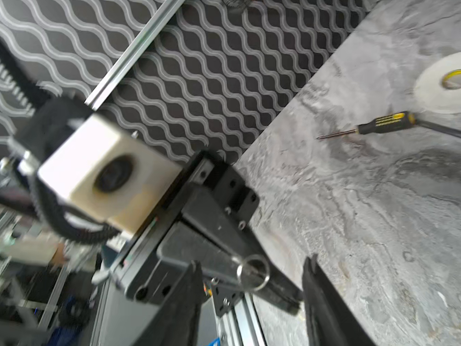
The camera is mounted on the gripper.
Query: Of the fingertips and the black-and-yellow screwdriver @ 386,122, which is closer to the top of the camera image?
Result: the black-and-yellow screwdriver @ 386,122
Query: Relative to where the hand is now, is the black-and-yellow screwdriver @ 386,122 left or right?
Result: right
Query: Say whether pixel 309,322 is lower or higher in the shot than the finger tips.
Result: lower
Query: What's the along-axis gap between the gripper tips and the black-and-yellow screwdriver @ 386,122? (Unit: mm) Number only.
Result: 315
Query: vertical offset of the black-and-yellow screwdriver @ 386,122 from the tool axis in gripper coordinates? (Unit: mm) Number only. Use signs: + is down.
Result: 70
